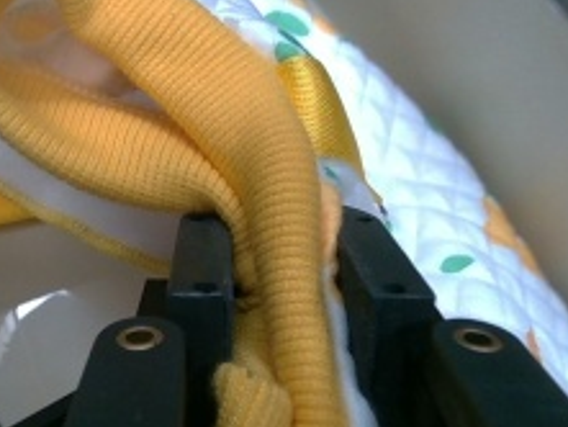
Distance from the surface at column 21, row 381 to the surface at column 422, row 338? Roughly is fine.
13 centimetres

what's the real distance the surface at column 471, row 140 to the surface at column 294, row 268
Roughly is fine.
12 centimetres

How far back from the lens is the surface at column 21, row 381? Roughly is fine.
16 centimetres

Check whether the surface at column 476, row 34 lies at a greater depth than the surface at column 294, row 268. Reply YES or NO.
YES

The surface at column 471, row 140 is how far from the camera? Roughly is fine.
19 centimetres

please estimate depth for the surface at column 422, row 338
Roughly is fine.
8 centimetres

